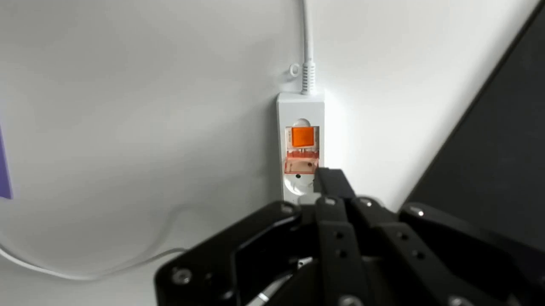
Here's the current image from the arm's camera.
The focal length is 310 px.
1. From where this photo was taken, how far away is the spot at pixel (102, 227)?
[A] 24cm
[B] 44cm
B
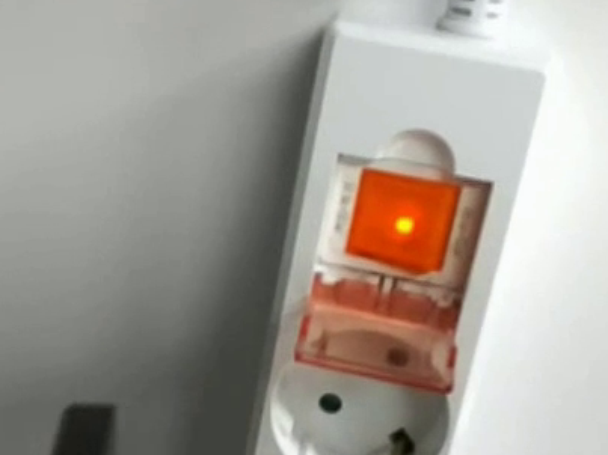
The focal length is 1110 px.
2. From where this photo was taken, how far away is the spot at pixel (113, 253)?
[A] 60cm
[B] 28cm
B
